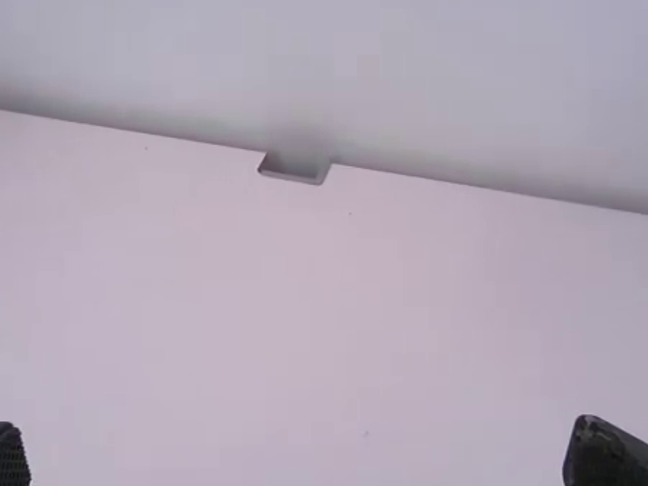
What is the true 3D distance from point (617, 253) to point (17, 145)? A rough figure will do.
58 cm
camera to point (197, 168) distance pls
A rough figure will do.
53 cm
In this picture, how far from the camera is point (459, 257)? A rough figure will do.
45 cm
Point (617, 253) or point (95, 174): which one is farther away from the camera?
point (95, 174)
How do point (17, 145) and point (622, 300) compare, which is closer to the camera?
point (622, 300)
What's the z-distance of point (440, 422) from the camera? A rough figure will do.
36 cm
